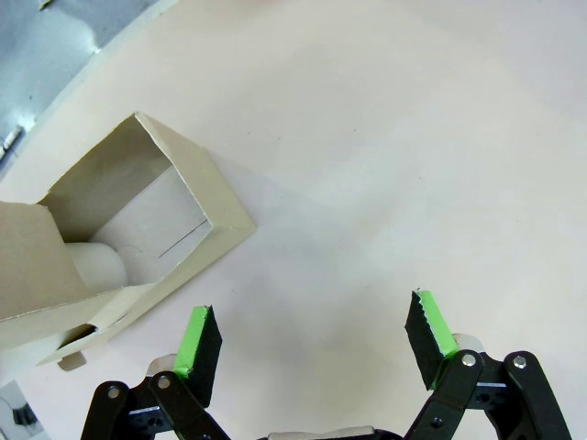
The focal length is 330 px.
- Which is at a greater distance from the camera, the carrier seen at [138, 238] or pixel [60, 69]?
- Pixel [60, 69].
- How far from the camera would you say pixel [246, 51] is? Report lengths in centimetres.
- 25.6 centimetres.
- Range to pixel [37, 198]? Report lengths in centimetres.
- 28.6 centimetres.
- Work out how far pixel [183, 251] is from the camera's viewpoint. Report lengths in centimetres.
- 25.4 centimetres.
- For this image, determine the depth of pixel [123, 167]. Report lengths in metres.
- 0.208 metres.
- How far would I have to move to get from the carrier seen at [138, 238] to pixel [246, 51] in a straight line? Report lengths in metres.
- 0.184 metres.
